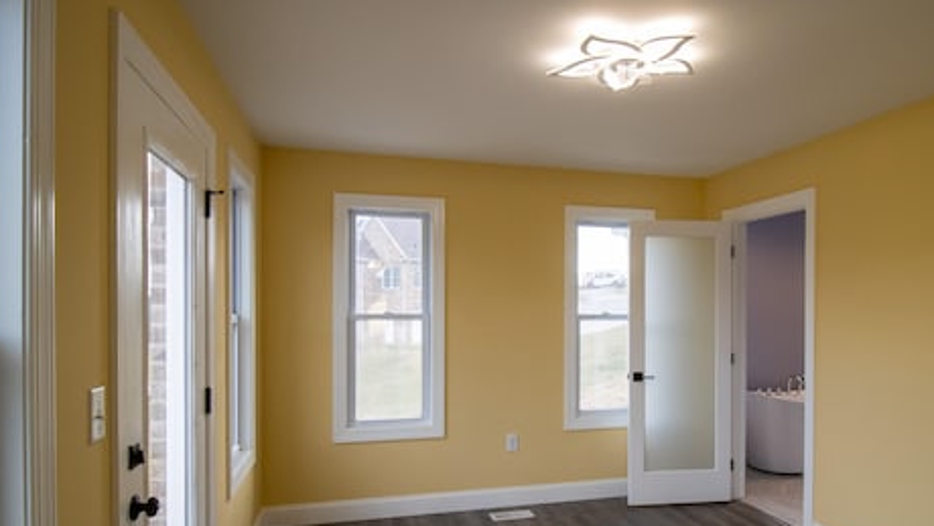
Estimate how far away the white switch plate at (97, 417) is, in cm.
147.7
